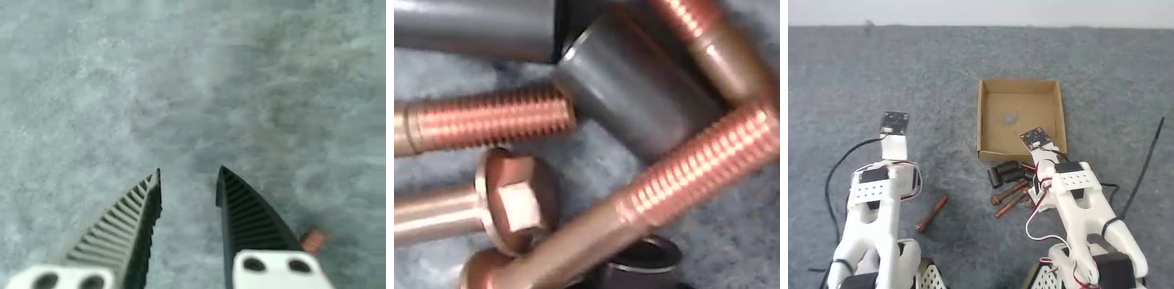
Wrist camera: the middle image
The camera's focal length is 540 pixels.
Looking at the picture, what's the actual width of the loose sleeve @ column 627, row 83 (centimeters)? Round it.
About 2 centimeters across.
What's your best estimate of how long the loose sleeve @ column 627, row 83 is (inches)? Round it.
around 1 inch
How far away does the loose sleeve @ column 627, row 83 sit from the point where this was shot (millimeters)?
Estimated at 96 millimeters.
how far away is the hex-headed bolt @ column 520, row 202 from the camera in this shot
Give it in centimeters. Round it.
I'd estimate 11 centimeters.
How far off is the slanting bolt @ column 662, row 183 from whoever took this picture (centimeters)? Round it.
Around 10 centimeters.
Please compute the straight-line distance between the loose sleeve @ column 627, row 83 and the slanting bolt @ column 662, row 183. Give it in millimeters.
Estimated: 19 millimeters.
